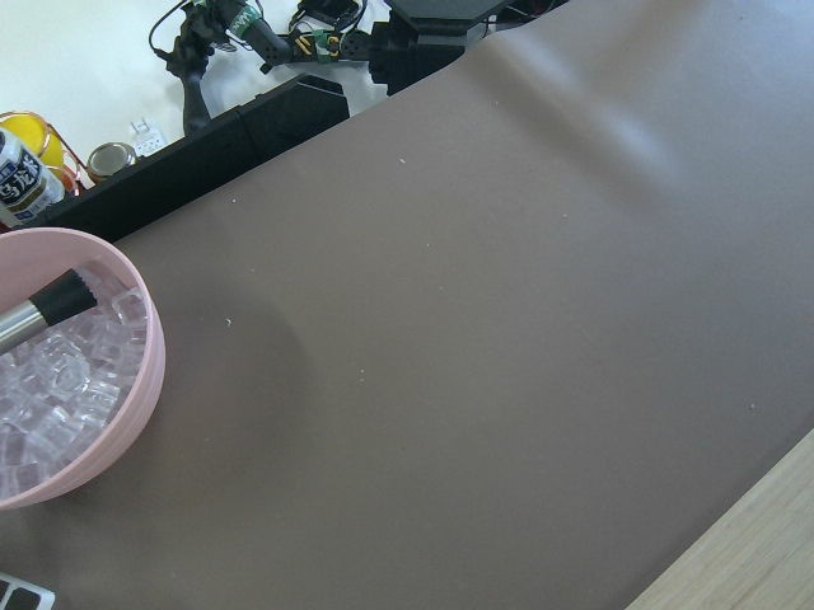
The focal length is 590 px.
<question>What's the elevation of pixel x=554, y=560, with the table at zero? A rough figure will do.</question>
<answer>0 inches</answer>
